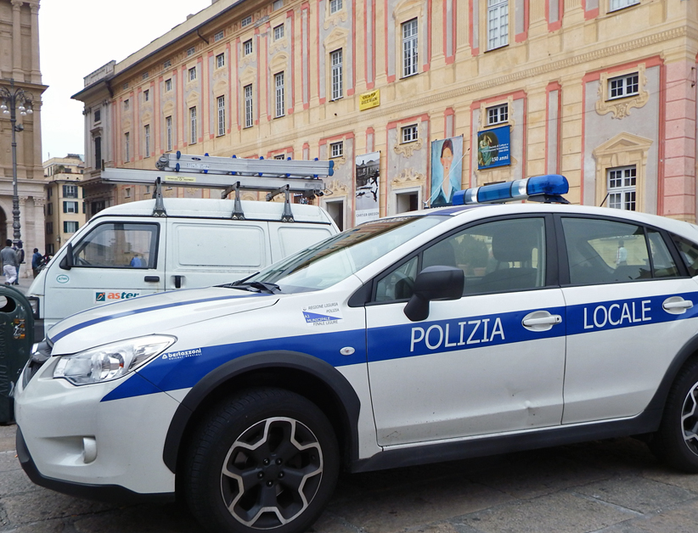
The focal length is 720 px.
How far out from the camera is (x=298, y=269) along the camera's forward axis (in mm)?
4104

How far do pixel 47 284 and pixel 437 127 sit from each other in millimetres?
19922

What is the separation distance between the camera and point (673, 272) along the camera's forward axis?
14.3ft

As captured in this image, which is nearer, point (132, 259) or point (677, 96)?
point (132, 259)

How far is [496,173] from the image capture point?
24.2 meters

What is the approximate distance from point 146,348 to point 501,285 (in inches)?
72.8

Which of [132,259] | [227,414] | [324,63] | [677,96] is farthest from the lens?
[324,63]

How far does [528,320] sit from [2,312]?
4.23 meters

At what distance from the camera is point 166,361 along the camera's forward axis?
3.14m

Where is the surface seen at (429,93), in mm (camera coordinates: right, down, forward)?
(2940, -6306, 26442)

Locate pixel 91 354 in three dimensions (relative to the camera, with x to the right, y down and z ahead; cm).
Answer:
(-112, 38, 318)

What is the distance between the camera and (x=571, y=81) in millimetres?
21826

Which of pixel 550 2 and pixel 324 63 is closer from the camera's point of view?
pixel 550 2

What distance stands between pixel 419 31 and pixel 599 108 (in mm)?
8483

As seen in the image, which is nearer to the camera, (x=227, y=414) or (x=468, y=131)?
(x=227, y=414)

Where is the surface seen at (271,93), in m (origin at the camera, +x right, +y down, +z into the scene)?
(-3.73, -8.33, 35.31)

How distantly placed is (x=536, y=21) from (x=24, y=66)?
4414 centimetres

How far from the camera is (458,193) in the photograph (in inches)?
245

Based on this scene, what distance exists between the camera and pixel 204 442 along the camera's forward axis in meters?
3.15

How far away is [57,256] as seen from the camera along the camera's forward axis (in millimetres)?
8055

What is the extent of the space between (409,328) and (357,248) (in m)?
0.69

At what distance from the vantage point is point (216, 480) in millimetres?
3143

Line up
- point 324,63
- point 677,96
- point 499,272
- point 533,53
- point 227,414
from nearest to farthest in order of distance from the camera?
point 227,414 < point 499,272 < point 677,96 < point 533,53 < point 324,63
